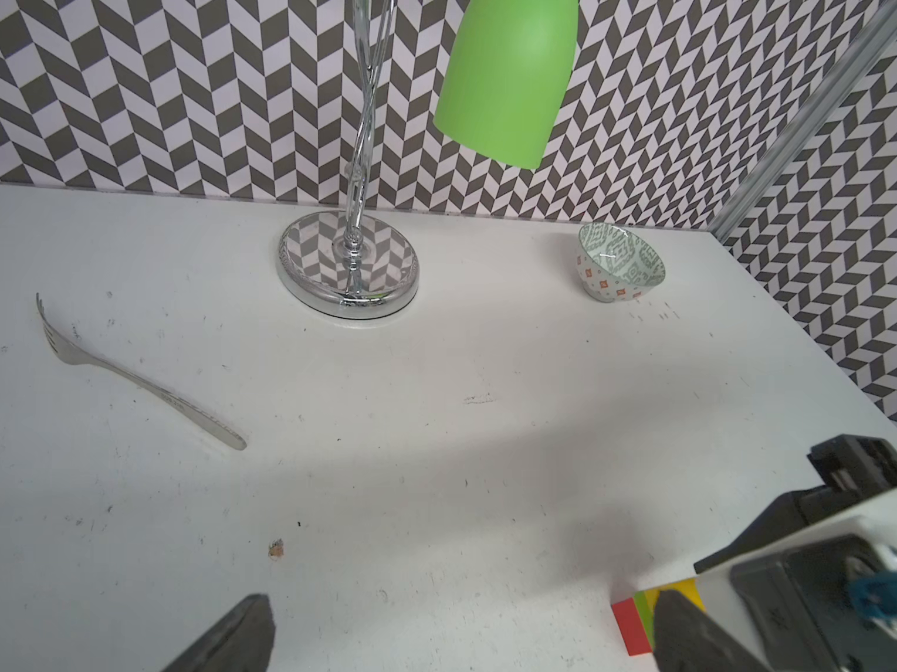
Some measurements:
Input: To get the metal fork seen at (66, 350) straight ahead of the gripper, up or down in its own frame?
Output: Move down.
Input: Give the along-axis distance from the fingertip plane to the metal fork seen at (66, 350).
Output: About 201 mm, forward only.
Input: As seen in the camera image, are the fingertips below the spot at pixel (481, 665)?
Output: No.
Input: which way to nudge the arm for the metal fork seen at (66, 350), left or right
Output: Looks like left.
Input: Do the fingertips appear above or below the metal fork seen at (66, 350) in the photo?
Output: In the photo, the fingertips are below the metal fork seen at (66, 350).
